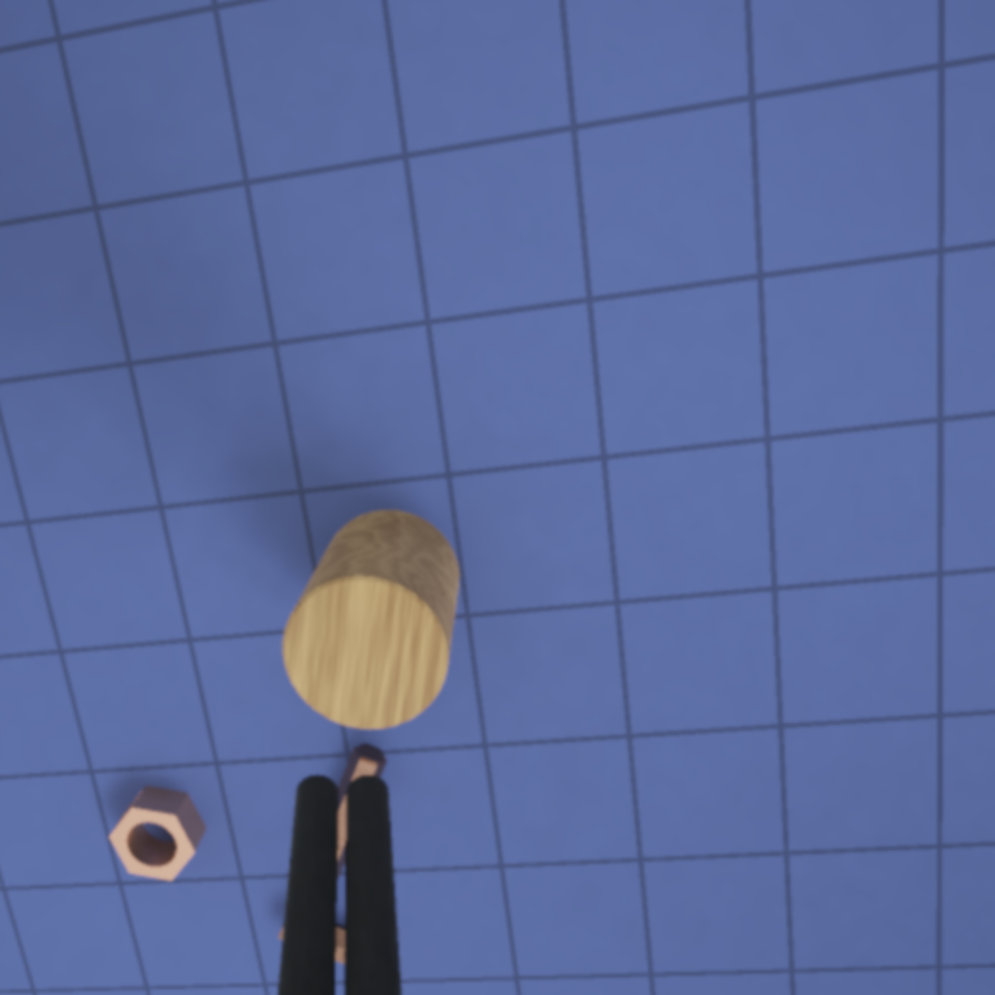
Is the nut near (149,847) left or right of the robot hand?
Left for the nut near (149,847).
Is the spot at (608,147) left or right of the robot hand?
Right for the spot at (608,147).
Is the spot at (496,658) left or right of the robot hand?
Right for the spot at (496,658).
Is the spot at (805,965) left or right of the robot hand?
Right for the spot at (805,965).
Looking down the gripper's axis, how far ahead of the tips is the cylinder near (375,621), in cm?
Roughly 3.6 centimetres ahead of the tips.
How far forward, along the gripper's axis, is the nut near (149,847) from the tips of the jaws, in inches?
3.0 inches forward.
